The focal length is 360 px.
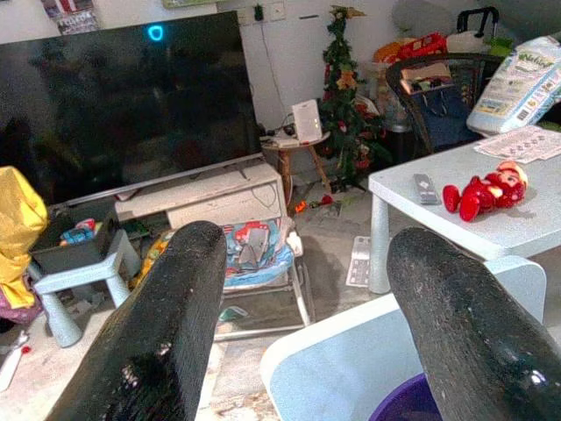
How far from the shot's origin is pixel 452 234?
84.7cm

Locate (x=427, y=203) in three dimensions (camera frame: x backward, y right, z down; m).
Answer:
(-0.933, 0.370, -0.015)

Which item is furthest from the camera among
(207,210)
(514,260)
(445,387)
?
(207,210)

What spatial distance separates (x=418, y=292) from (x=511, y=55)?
1.795 meters

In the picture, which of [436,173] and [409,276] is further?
[436,173]

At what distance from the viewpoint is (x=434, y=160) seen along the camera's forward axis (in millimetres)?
1190

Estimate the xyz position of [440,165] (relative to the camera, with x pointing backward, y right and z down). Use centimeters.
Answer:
(-114.6, 49.6, -14.2)

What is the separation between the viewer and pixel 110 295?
1514mm

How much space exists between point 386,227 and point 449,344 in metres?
1.125

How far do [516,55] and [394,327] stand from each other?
5.074 feet

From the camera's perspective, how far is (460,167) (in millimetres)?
1110

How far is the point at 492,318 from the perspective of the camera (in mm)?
62

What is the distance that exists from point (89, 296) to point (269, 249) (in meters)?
0.779

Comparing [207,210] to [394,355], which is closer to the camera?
[394,355]

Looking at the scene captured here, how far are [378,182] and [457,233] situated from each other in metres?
0.316

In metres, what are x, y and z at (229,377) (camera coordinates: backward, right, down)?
(-1.089, -0.172, 0.513)

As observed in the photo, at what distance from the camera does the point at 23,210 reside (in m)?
1.242

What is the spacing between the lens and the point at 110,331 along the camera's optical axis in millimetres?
61

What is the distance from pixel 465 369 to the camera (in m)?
0.066

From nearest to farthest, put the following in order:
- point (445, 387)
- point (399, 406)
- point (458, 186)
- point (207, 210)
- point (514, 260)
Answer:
point (445, 387)
point (399, 406)
point (514, 260)
point (458, 186)
point (207, 210)

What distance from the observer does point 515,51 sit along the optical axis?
4.842 feet

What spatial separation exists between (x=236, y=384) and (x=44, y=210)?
923 millimetres

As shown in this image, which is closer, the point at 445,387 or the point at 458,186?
the point at 445,387
